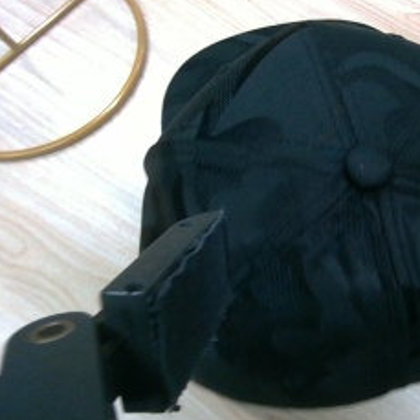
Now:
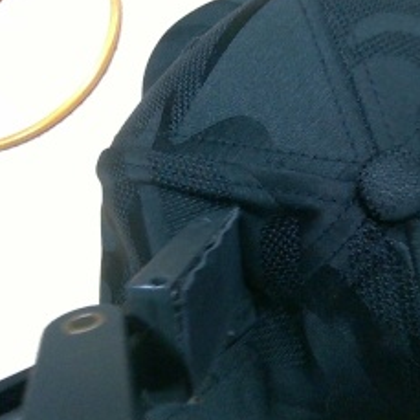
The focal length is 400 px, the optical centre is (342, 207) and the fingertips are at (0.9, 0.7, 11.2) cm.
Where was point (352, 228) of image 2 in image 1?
[339, 193]
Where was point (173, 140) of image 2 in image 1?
[210, 133]
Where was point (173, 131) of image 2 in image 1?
[211, 127]
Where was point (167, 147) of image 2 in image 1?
[206, 138]
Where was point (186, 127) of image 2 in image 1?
[221, 124]
